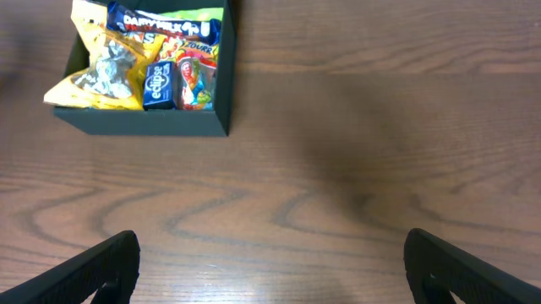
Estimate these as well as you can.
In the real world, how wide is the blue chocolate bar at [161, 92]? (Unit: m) 0.04 metres.
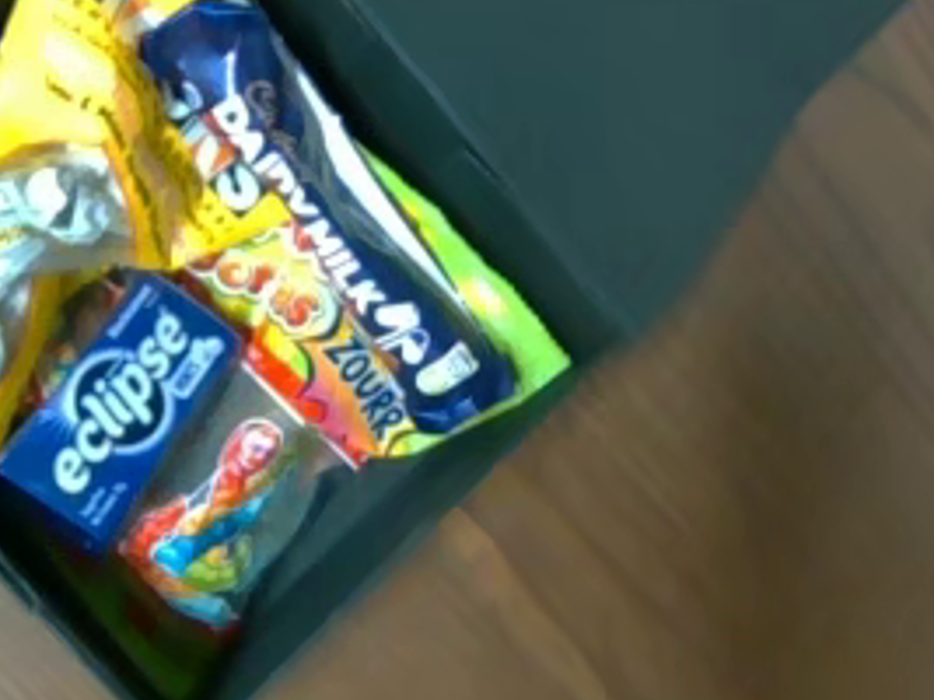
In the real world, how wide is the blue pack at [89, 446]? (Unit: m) 0.04 metres.
